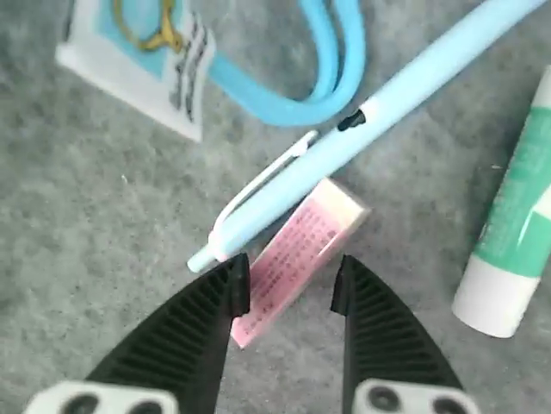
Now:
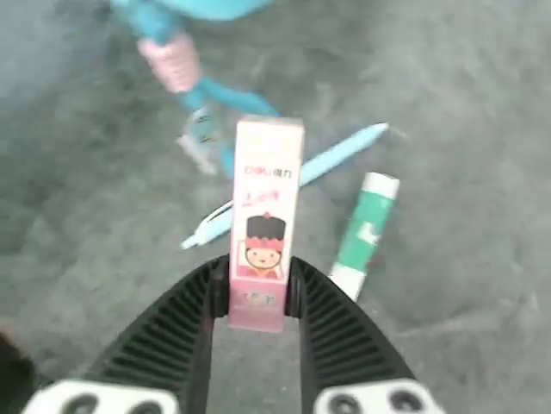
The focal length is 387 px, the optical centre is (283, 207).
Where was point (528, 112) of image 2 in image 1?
out of view
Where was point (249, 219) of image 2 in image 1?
moved
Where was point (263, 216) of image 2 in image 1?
moved
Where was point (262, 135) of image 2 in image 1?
moved
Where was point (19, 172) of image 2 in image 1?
out of view
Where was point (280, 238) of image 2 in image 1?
moved
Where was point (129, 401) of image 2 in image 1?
on the gripper
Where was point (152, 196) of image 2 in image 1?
[114, 174]
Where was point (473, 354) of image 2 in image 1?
out of view
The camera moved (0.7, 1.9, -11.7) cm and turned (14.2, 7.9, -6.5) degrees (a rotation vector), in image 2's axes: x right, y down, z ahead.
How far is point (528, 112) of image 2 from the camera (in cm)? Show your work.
Same point in image 1: out of view, so can't triangulate
Depth by eye: about 26.0 cm
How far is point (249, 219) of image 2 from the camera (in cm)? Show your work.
Same point in image 1: it moved, so can't triangulate
Depth by eye: about 11.2 cm
